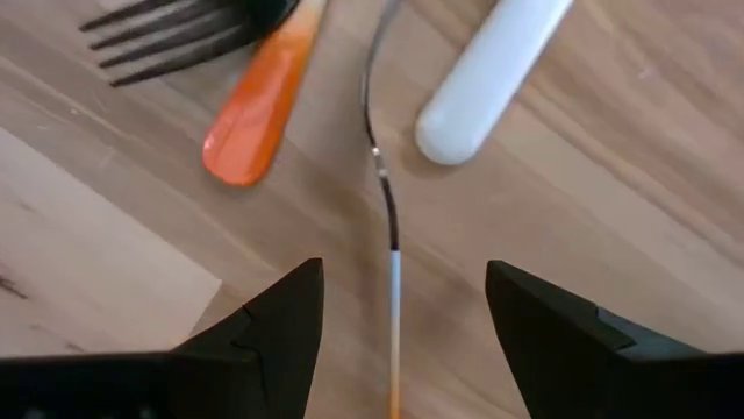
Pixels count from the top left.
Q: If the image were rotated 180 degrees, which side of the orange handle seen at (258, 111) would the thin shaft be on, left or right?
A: Left.
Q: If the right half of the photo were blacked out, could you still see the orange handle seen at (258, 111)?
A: Yes.
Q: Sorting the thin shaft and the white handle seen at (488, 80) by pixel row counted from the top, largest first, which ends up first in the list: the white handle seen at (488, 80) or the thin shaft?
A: The thin shaft.
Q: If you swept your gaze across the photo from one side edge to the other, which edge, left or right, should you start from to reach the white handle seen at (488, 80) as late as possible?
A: Left.
